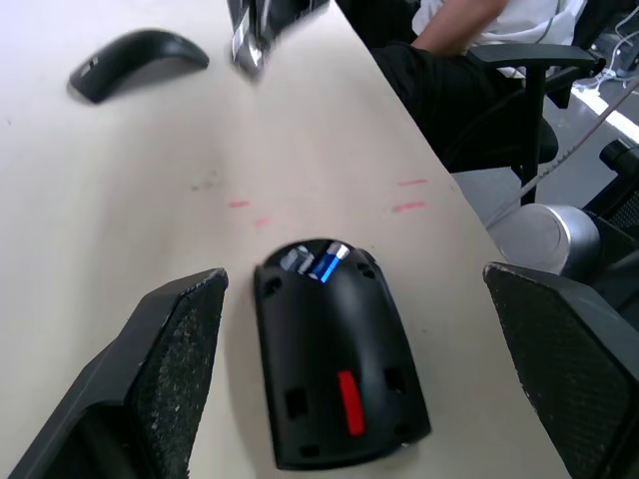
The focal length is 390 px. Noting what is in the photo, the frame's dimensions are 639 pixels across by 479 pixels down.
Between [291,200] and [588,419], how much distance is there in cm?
19.0

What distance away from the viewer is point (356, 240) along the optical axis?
21.5 cm

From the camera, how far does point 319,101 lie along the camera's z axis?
0.307 m

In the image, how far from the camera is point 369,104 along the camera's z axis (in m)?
0.304

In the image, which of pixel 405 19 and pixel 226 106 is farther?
pixel 405 19

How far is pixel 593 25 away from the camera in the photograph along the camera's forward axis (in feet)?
2.925

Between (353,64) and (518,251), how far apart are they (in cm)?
25.8

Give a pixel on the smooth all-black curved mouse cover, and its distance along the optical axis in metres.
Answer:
[136, 60], 0.322 metres

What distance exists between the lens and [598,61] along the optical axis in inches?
30.35

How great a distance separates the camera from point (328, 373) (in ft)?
0.467

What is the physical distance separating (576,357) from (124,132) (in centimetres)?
30.4

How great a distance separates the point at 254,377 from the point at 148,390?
11.6 centimetres

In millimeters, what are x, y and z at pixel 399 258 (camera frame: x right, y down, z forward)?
(39, 10, 207)

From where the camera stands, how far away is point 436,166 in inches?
10.13

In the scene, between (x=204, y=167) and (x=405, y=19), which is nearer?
(x=204, y=167)

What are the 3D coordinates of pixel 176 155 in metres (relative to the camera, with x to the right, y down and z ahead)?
(-0.102, -0.058, 0.266)

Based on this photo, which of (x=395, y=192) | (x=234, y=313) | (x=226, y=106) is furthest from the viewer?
(x=226, y=106)

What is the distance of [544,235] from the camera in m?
0.396
